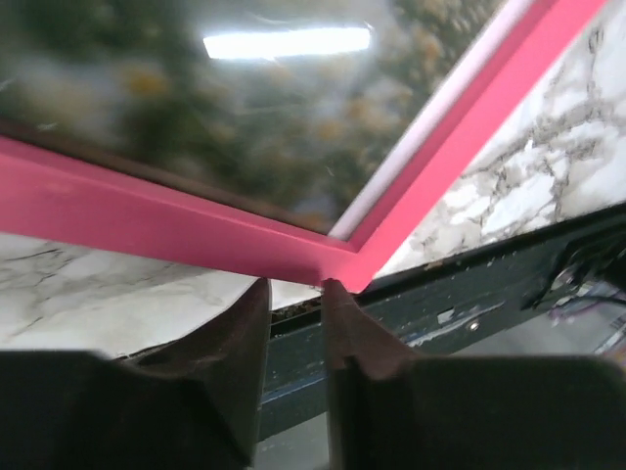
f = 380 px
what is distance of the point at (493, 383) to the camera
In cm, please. Looks like 3.2 cm.
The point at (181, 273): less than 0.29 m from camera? yes
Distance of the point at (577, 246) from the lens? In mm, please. 318 mm or so.
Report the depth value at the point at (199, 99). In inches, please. The camera is 3.9 in from the point at (199, 99).
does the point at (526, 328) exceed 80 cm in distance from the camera no
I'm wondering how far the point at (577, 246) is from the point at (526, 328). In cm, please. Roughly 13.6 cm.
